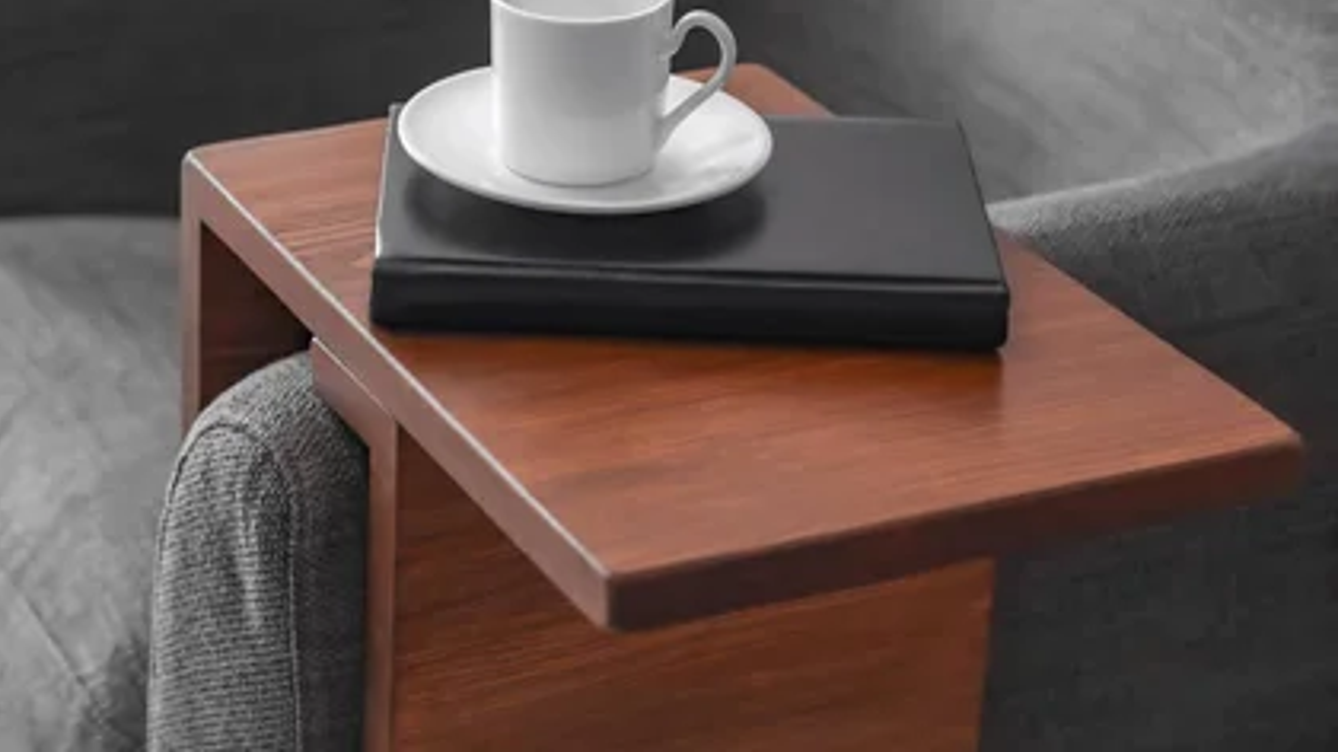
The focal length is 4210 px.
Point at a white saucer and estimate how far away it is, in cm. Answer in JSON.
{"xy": [667, 186], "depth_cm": 140.4}
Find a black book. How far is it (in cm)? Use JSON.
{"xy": [715, 259], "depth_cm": 136.5}
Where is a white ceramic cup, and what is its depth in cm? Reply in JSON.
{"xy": [590, 68], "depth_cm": 138.2}
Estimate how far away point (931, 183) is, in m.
1.437
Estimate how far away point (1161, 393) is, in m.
1.342
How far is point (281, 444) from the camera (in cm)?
139.6
